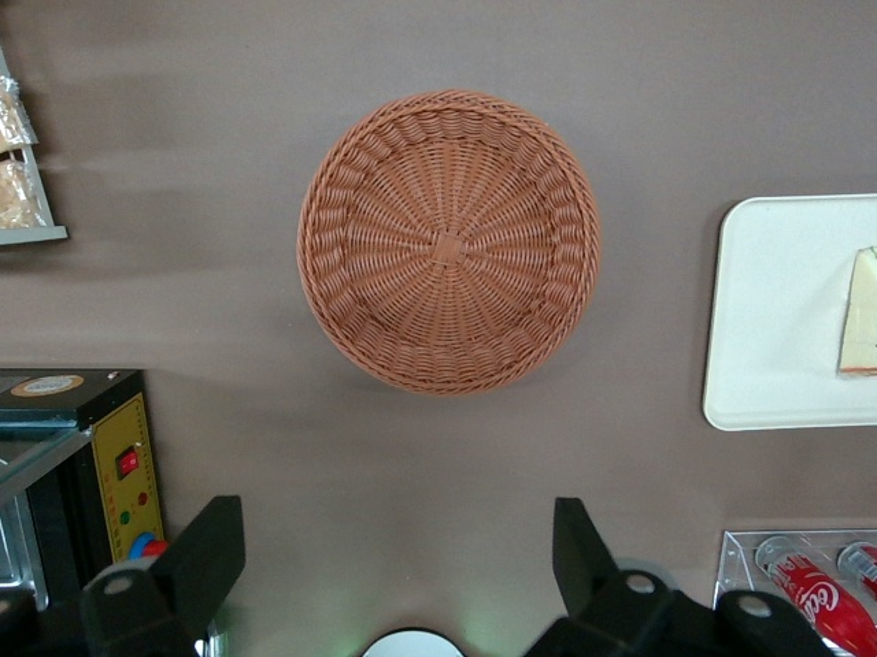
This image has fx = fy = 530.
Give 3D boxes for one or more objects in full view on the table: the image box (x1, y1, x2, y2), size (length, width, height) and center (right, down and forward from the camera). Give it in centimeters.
1. round wicker basket: [297, 90, 600, 394]; [28.3, 28.1, 5.9]; [0.9, -8.0, 54.2] cm

